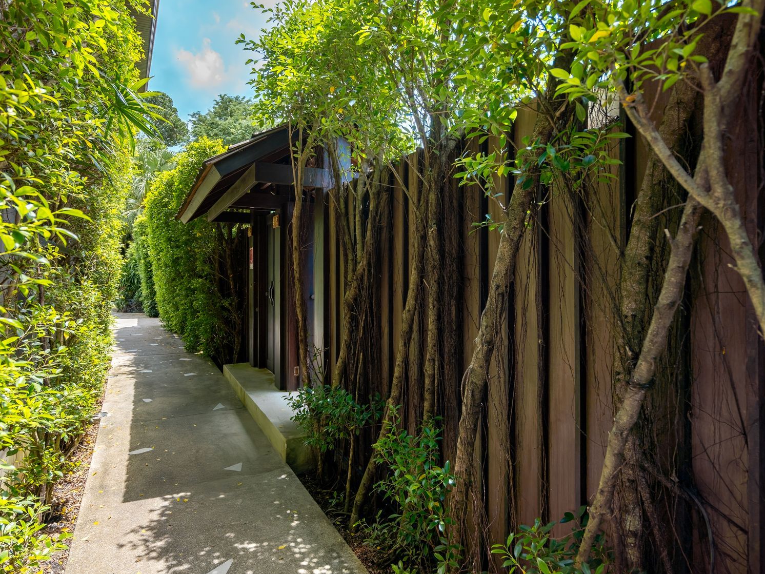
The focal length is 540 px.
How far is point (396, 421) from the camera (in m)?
4.07
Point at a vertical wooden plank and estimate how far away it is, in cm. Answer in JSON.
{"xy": [471, 335], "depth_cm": 355.9}
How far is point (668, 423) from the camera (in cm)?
251.6
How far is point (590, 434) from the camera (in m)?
2.82
